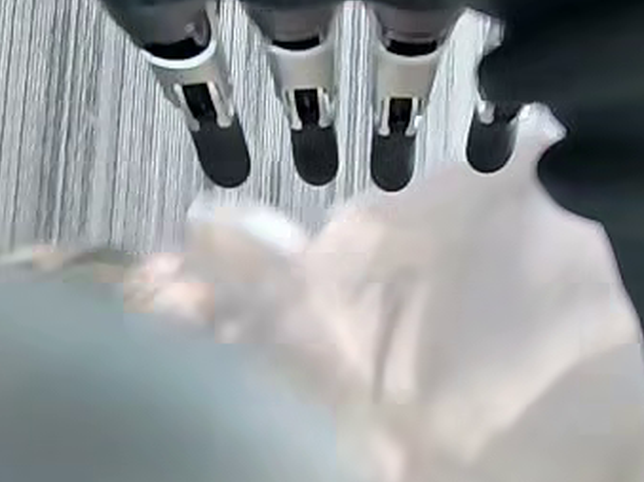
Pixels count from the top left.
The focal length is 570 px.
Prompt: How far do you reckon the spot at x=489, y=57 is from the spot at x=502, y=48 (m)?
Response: 0.003 m.

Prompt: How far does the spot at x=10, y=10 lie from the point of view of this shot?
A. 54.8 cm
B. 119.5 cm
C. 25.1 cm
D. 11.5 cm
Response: A.

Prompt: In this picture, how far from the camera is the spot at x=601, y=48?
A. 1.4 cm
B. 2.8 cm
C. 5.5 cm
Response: C.

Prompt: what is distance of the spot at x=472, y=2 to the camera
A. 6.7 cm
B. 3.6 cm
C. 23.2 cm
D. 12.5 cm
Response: A.

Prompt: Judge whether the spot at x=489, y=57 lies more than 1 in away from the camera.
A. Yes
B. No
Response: A.

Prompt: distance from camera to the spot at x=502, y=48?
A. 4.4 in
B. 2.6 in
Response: B.

